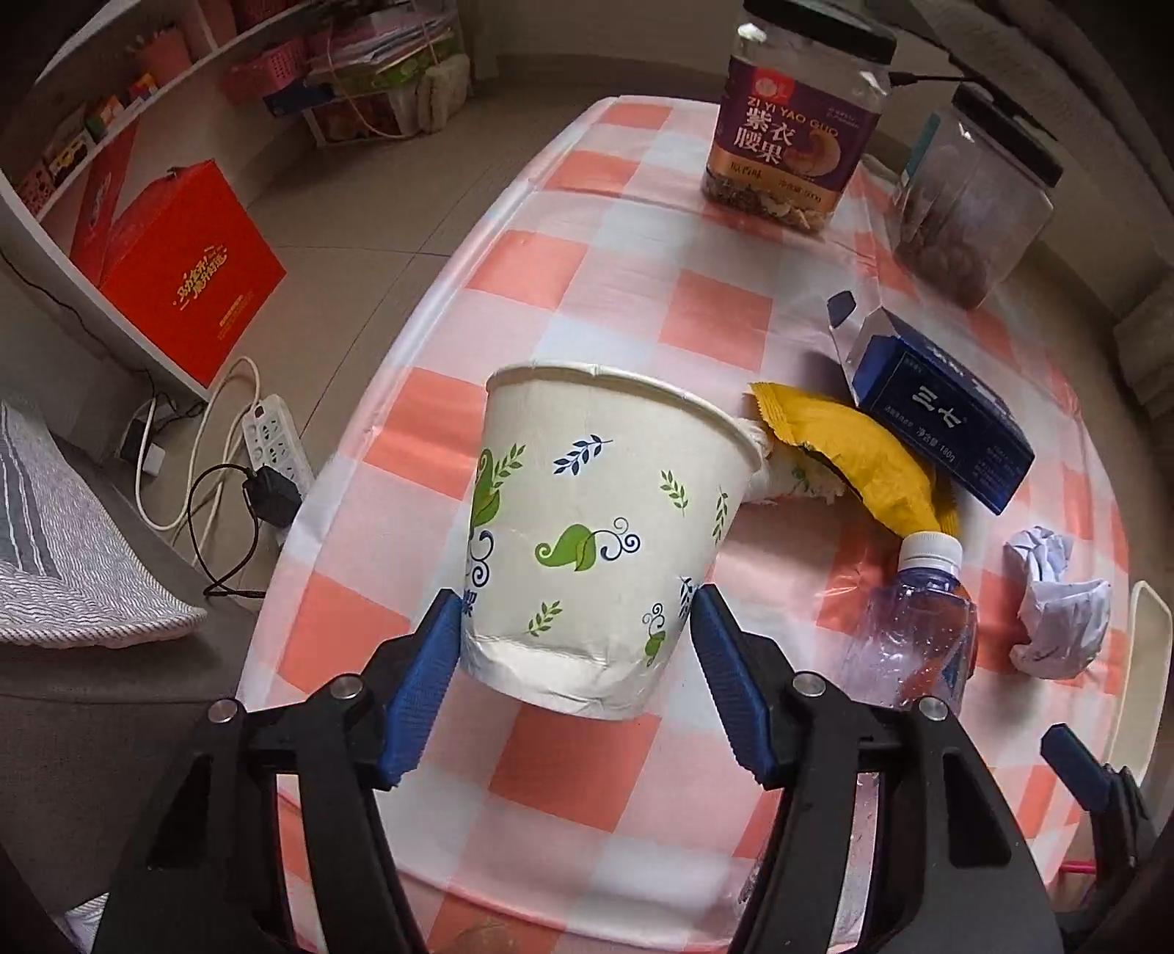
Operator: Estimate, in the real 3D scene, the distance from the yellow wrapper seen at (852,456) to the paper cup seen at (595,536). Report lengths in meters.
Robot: 0.128 meters
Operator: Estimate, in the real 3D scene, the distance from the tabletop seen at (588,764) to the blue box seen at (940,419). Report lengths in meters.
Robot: 0.219 meters
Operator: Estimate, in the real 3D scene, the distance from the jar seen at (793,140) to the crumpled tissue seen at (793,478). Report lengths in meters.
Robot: 0.208 meters
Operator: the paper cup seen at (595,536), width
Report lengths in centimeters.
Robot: 6.3 centimeters
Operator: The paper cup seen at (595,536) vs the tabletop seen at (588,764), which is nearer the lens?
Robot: the paper cup
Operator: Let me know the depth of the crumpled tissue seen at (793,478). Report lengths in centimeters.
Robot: 16.8 centimeters
